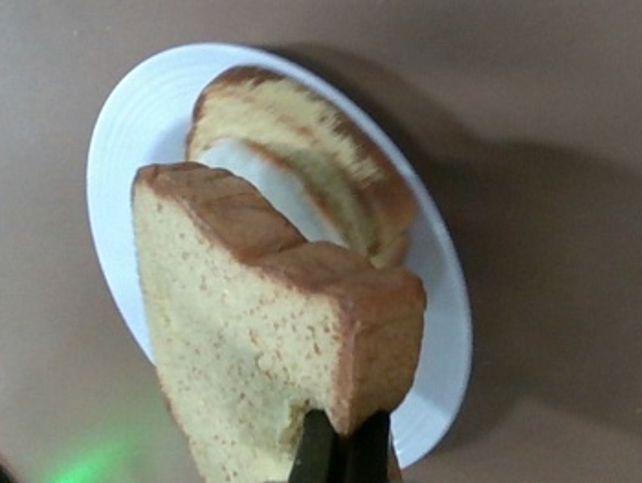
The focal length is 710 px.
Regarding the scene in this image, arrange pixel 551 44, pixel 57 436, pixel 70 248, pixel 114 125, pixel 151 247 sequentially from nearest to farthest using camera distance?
pixel 151 247
pixel 551 44
pixel 114 125
pixel 70 248
pixel 57 436

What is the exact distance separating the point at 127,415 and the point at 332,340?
0.422 m

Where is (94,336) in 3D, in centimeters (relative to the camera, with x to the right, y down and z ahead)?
(-15.4, 6.4, 51.0)

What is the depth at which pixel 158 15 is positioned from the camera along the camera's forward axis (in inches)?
13.74

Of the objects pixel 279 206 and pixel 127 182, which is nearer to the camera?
pixel 279 206

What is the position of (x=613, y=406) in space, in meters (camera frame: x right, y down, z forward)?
(0.122, 0.069, 0.289)

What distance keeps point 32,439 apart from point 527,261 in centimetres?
51.2

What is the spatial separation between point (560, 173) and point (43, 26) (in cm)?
30.0

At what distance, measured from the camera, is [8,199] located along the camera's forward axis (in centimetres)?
50.3

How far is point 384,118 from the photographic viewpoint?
29.7 cm

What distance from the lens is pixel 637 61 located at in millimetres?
227

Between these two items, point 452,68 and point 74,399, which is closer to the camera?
point 452,68

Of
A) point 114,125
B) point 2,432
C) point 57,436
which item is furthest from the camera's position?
point 2,432

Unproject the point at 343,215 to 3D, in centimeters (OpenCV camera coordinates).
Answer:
(0.9, -1.0, 26.0)

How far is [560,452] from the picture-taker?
316 millimetres

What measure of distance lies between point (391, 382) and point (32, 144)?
14.75 inches

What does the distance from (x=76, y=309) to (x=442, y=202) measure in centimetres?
31.1

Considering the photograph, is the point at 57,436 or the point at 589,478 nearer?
the point at 589,478

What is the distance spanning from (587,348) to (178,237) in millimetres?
181

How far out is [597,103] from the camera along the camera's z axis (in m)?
0.242

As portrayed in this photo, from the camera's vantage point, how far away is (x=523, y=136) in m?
0.263

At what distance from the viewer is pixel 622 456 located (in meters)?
0.297

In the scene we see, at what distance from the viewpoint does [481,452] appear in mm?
344
